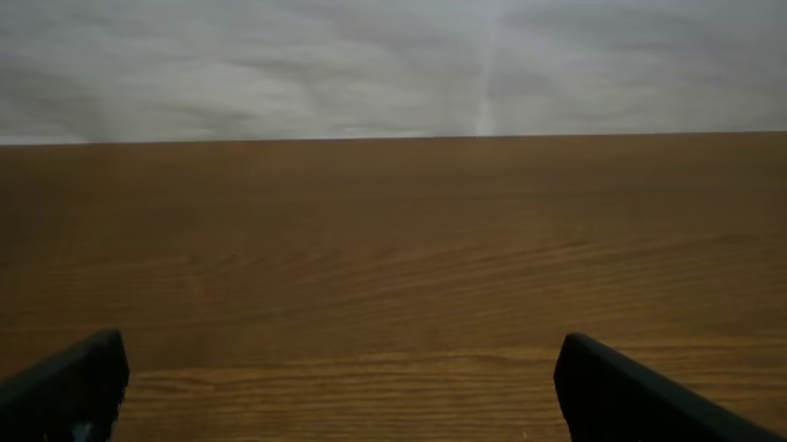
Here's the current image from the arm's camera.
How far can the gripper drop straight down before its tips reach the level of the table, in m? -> To bring its tips level with the table, the hand must descend 0.173 m.
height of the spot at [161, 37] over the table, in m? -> The spot at [161, 37] is 0.141 m above the table.
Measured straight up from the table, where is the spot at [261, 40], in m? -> Measured up from the table, the spot at [261, 40] is at 0.136 m.
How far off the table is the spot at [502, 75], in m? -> Relative to the table, the height of the spot at [502, 75] is 0.089 m.
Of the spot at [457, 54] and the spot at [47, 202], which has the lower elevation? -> The one that's lower is the spot at [47, 202].
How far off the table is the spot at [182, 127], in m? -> The spot at [182, 127] is 0.020 m above the table.
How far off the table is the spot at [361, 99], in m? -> Relative to the table, the height of the spot at [361, 99] is 0.056 m.
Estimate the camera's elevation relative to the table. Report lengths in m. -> The camera is 0.252 m above the table.
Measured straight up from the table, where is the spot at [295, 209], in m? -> Relative to the table, the height of the spot at [295, 209] is 0.000 m.
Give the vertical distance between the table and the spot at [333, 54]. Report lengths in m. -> Measured up from the table, the spot at [333, 54] is at 0.117 m.
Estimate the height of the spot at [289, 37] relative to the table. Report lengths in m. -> Measured up from the table, the spot at [289, 37] is at 0.140 m.
